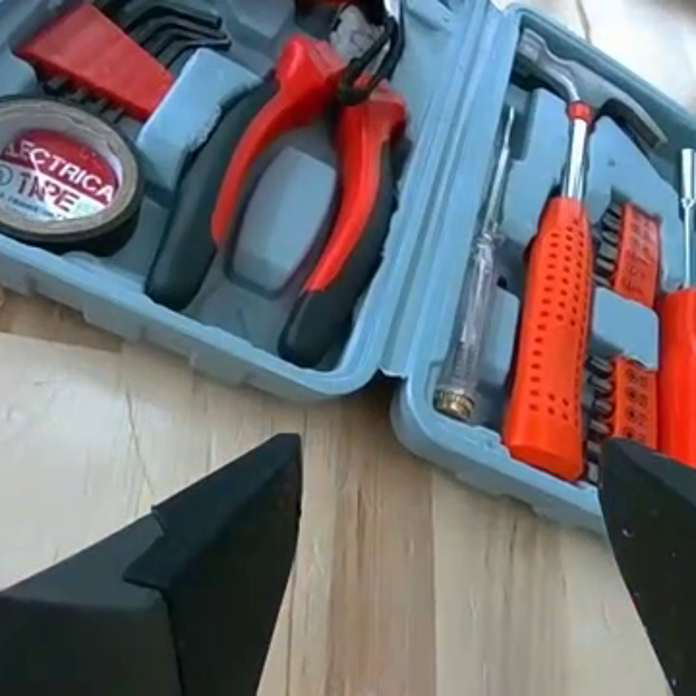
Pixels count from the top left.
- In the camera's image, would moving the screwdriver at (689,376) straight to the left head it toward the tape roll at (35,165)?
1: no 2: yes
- 2
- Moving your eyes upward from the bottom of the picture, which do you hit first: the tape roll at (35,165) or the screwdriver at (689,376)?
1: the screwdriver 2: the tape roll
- 1
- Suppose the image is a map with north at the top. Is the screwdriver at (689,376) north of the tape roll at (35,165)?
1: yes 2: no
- 2
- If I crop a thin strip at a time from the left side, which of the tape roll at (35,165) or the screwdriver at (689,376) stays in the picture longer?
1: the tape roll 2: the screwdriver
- 2
